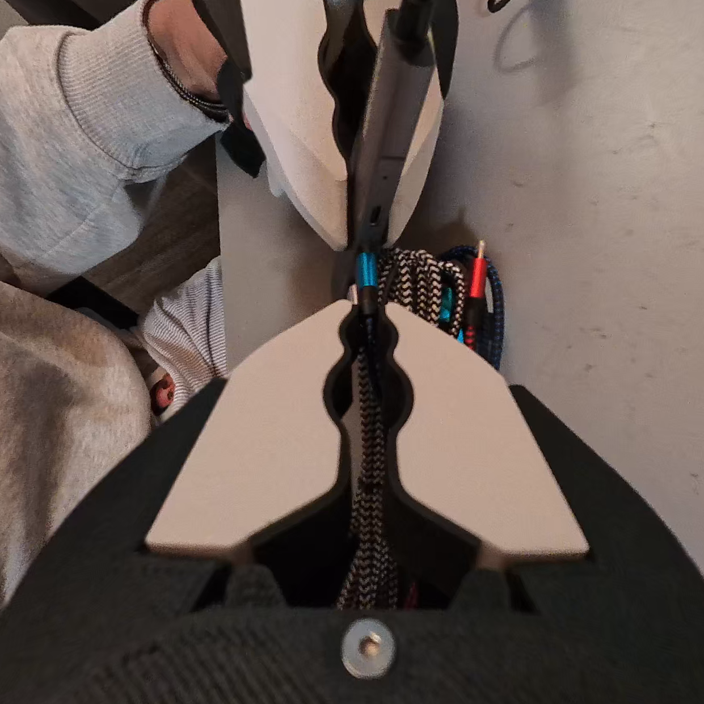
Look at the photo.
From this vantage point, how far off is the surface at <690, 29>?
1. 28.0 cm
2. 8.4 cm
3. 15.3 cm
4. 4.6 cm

3. 15.3 cm

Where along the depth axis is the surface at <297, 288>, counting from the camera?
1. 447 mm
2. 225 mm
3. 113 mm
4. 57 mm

2. 225 mm

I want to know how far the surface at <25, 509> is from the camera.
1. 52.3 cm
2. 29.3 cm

2. 29.3 cm

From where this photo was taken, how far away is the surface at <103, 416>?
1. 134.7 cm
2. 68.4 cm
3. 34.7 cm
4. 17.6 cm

3. 34.7 cm

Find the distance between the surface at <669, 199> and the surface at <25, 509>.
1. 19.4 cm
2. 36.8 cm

2. 36.8 cm

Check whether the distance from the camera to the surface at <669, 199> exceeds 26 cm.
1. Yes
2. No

2. No

